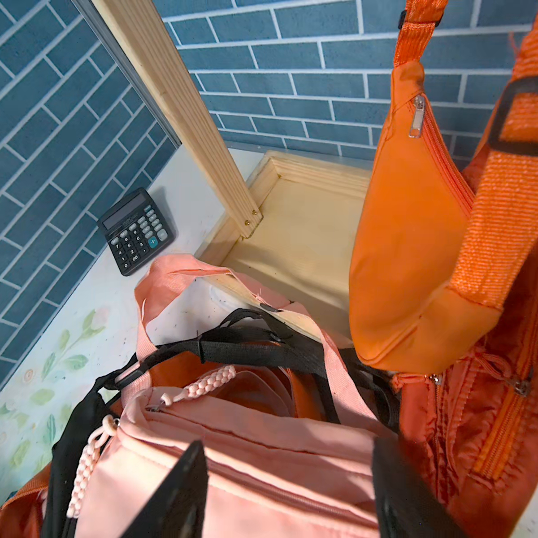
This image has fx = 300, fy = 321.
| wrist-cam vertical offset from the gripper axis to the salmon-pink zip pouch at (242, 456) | 12.3 centimeters down |
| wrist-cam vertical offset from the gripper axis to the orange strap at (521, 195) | 6.5 centimeters up |
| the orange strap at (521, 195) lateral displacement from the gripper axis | 8.4 centimeters right |
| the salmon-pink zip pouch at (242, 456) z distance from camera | 22.5 centimeters |
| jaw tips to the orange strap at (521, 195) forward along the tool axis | 4.7 centimeters |
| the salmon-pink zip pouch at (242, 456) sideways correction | 3.0 centimeters left |
